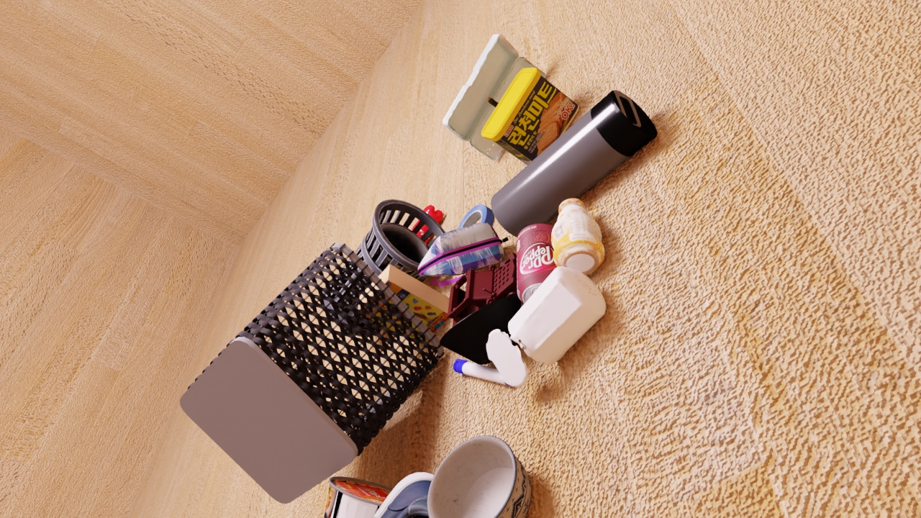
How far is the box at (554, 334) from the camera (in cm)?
77.5
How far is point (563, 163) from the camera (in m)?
0.88
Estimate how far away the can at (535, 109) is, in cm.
108.1
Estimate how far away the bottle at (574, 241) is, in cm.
83.6
